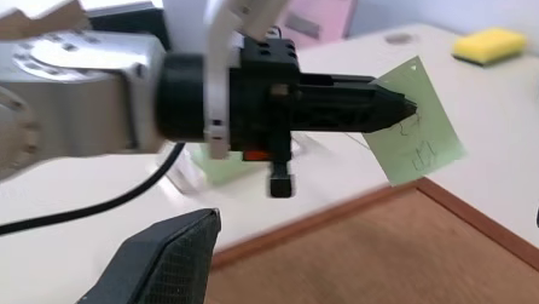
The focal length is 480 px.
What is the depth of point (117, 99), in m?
0.233
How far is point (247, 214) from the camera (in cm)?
40.8
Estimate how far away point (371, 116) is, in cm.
27.3
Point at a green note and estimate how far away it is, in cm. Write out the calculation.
Location: (423, 143)
Opposite edges: (368, 141), (442, 105)
Span in pixels = √((442 - 368)² + (141 - 105)²) = 82 px
Actual span ≈ 5.1 cm
Depth = focal length × actual span / span in pixels = 480 × 5.1 / 82 = 29.9 cm
